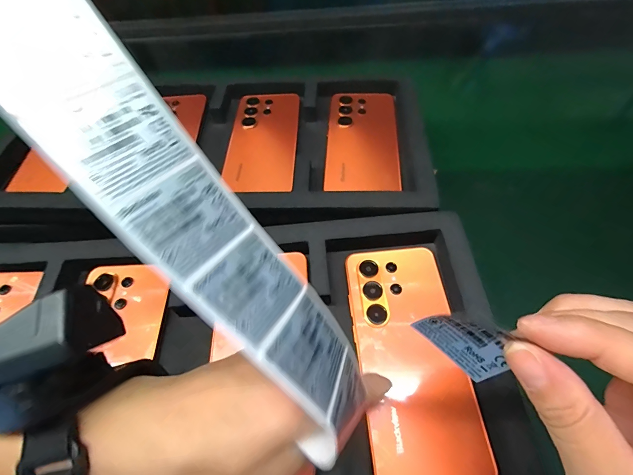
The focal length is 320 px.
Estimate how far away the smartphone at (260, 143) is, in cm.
37.4
